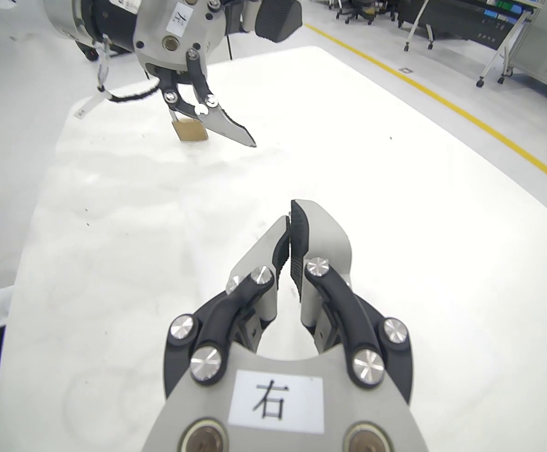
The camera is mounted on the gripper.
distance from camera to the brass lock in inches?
12.8

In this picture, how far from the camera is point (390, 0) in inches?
122.9

